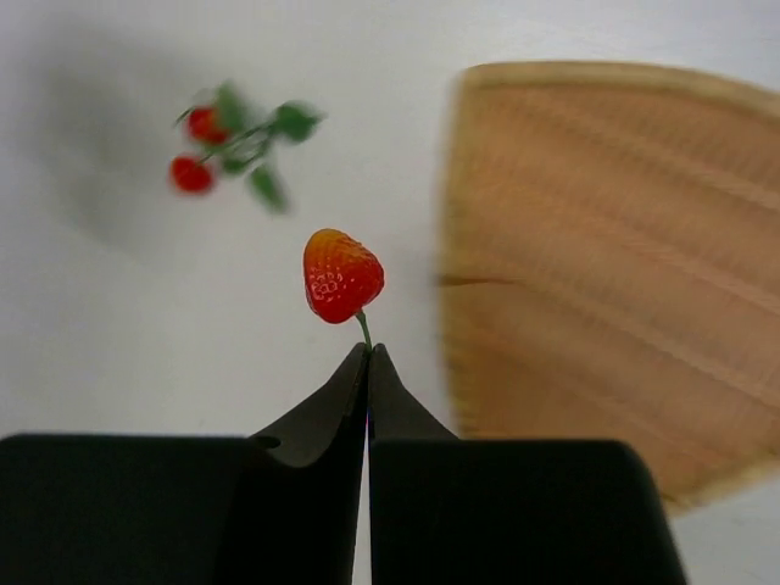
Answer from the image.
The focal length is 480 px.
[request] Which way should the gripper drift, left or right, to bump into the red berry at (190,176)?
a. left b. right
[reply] a. left
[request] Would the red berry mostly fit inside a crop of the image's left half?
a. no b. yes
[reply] b. yes
